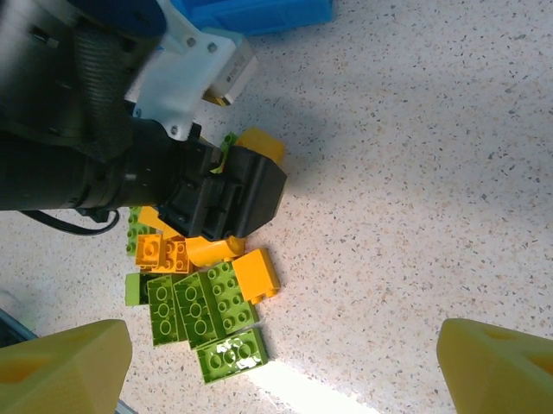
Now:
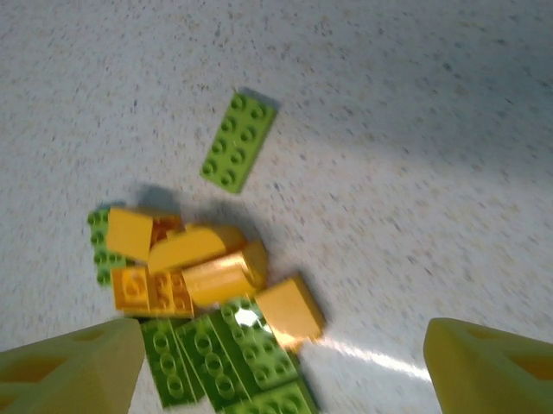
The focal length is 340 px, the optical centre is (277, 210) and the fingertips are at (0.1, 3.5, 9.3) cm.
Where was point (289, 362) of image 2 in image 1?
[250, 313]
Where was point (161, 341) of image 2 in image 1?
[161, 294]
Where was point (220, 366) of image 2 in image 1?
[200, 313]
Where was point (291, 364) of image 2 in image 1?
[251, 315]
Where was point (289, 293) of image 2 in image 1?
[254, 259]
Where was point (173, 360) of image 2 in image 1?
[168, 309]
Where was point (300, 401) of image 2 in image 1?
[253, 345]
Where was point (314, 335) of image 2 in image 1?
[269, 291]
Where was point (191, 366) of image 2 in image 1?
[180, 314]
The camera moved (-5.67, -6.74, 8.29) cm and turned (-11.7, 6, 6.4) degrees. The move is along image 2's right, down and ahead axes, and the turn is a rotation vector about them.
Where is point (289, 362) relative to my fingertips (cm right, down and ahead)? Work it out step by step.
In image 1: (250, 313)
Lens distortion: small
Corrected for the turn = (250, 313) rotated by (11.7, -6, -6.4) degrees = (223, 246)
Shift in y = 246 - 362 = -116 px
Pixels from centre = 246 - 210 = 36 px
Depth = (focal length * move down - pixels from centre * move ahead) / shift = (340 * (-6.74) - 36 * 8.29) / (-116) = (-2291.6 - 298.44) / (-116) = -2590.04 / (-116) = 22.3 cm
Right of the camera = (x - centre x) * depth / focal length = (289 - 277) * 22.3 / 340 = 0.8 cm
Down from the camera = (y - centre y) * depth / focal length = (362 - 210) * 22.3 / 340 = 10.0 cm
From the fingertips = (right, down, depth) - fingertips = (0.8, 10.0, 22.3) - (0.1, 3.5, 9.3) = (0.7, 6.5, 13.0) cm
If I closed now, would that point be between the fingertips? no
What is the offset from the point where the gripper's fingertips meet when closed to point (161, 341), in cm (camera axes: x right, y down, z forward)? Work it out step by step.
In image 1: (161, 294)
Lens distortion: small
Corrected for the turn = (161, 294) rotated by (11.7, -6, -6.4) degrees = (131, 239)
Shift in y = 239 - 341 = -102 px
Pixels from centre = 239 - 210 = 29 px
Depth = (focal length * move down - pixels from centre * move ahead) / shift = (340 * (-6.74) - 29 * 8.29) / (-102) = (-2291.6 - 240.41) / (-102) = -2532.01 / (-102) = 24.8 cm
Right of the camera ≈ -8.6 cm
Down from the camera ≈ 9.7 cm
From the fingertips = (right, down, depth) - fingertips = (-8.6, 9.7, 24.8) - (0.1, 3.5, 9.3) = (-8.7, 6.2, 15.5) cm
If I closed now, would that point be between the fingertips? no
